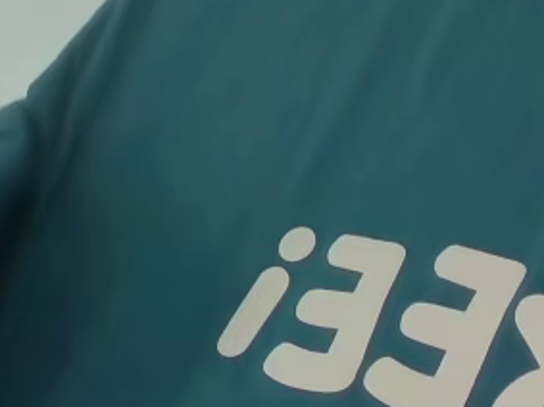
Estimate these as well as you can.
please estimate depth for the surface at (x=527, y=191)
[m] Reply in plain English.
The surface at (x=527, y=191) sits 0.354m from the camera.

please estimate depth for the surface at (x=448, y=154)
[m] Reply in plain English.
The surface at (x=448, y=154) sits 0.380m from the camera.

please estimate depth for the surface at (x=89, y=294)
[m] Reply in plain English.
The surface at (x=89, y=294) sits 0.444m from the camera.

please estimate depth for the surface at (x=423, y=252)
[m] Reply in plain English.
The surface at (x=423, y=252) sits 0.363m from the camera.

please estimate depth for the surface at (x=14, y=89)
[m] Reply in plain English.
The surface at (x=14, y=89) sits 0.569m from the camera.

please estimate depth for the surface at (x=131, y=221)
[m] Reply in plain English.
The surface at (x=131, y=221) sits 0.453m from the camera.

